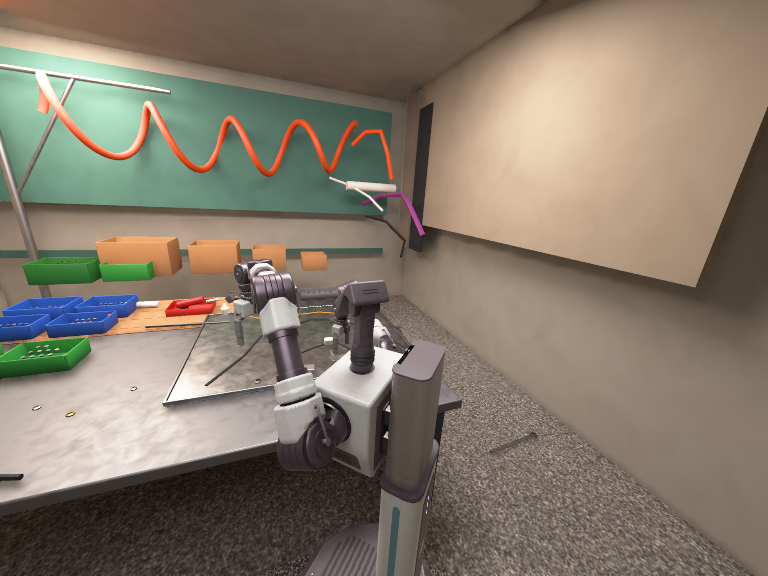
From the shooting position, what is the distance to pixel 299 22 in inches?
90.88

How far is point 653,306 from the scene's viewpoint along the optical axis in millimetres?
1675

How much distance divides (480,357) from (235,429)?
2.612 meters

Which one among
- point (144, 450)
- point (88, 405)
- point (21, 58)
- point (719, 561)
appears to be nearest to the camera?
point (144, 450)

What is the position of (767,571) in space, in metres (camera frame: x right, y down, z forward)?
(1.765, 1.305, 1.326)

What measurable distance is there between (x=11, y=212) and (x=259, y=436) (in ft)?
13.807

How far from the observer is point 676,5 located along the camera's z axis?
1305mm

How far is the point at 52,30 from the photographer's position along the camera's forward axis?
2.667 m

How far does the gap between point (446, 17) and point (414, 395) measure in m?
2.726

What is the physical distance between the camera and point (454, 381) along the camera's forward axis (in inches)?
106.30

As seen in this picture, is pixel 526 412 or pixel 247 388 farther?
pixel 526 412

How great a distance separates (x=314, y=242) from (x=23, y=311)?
2.861 metres

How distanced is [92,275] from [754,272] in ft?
14.769

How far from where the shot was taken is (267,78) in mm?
3460

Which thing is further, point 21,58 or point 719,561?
point 21,58

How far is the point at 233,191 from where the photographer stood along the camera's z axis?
3.538 metres

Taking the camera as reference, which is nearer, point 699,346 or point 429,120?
point 699,346

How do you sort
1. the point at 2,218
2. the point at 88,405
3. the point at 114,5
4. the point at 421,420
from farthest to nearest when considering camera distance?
1. the point at 2,218
2. the point at 114,5
3. the point at 88,405
4. the point at 421,420

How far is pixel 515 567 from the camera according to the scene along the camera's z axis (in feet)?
4.404

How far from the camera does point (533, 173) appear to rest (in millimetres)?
2062

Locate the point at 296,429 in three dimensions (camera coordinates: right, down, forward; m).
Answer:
(-0.180, 0.291, 0.592)

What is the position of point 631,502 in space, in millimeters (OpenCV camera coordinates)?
(1438, 1246, 1675)

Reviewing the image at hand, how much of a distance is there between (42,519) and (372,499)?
1.629 metres
